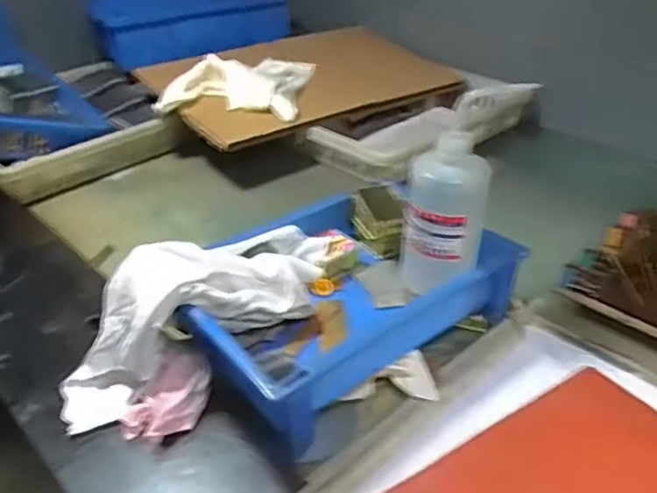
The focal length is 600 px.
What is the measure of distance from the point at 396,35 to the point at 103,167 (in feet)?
2.641

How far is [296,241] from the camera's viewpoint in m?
0.641

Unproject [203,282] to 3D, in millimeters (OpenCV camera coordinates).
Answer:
(-113, 32, 544)

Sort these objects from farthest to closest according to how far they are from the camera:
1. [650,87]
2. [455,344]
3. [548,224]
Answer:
[650,87] → [548,224] → [455,344]

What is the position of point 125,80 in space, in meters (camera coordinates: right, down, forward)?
(-0.389, -0.318, 1.152)

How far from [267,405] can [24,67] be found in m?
0.994

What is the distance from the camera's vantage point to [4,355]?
0.617 meters

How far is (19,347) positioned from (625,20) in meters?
1.427

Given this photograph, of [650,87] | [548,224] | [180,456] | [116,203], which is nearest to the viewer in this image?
[180,456]

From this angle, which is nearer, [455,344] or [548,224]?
[455,344]

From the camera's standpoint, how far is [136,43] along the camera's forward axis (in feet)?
3.810

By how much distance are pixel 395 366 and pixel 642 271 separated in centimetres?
25.3

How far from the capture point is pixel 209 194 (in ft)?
3.034

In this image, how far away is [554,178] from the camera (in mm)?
1017

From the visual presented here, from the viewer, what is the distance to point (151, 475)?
49.3 centimetres

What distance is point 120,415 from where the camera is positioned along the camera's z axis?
0.527m

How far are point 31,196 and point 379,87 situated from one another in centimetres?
67.6

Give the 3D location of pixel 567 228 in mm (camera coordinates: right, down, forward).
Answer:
(400, -30, 1008)

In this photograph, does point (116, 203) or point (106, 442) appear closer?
point (106, 442)

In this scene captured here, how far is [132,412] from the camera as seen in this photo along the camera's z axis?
524 mm

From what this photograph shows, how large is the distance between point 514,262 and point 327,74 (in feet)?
2.306

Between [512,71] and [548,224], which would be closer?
[548,224]

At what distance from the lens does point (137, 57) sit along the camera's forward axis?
120.2cm
